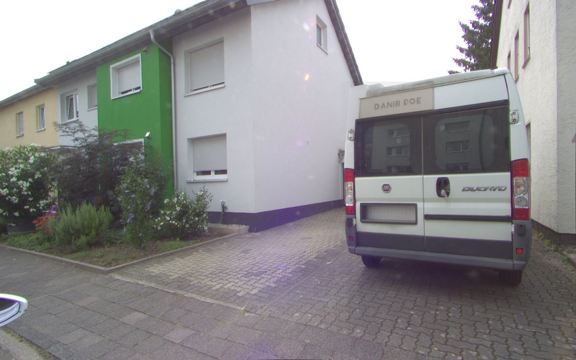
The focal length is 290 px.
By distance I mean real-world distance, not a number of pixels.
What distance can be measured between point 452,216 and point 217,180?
6.67 m

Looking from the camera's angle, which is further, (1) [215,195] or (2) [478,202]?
(1) [215,195]

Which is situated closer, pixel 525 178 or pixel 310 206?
pixel 525 178

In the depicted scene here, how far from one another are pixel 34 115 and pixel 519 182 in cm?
1981

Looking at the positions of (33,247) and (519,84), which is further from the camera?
(33,247)

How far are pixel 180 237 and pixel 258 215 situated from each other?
6.76 ft

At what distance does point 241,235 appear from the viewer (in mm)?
7792

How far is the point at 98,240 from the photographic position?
272 inches

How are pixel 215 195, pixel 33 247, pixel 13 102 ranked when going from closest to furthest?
1. pixel 33 247
2. pixel 215 195
3. pixel 13 102

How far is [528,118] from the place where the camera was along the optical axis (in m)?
2.99

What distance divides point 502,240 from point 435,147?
3.85 feet

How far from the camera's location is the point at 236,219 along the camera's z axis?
8.34 metres

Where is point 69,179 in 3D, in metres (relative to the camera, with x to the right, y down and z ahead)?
(-5.83, -0.16, 7.84)

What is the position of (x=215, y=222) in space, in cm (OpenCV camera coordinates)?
(-217, 106, 873)

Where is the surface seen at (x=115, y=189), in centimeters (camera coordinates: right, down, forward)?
(-502, 11, 856)

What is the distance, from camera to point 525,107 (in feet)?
9.99

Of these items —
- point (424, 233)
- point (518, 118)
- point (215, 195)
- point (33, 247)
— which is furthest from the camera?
point (215, 195)

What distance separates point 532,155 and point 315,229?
19.3ft

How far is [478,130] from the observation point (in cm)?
324

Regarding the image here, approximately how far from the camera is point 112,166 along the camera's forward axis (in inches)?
318

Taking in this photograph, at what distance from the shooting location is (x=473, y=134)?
3.22 meters

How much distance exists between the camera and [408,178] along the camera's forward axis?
3.59 meters

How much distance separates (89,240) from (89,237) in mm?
88
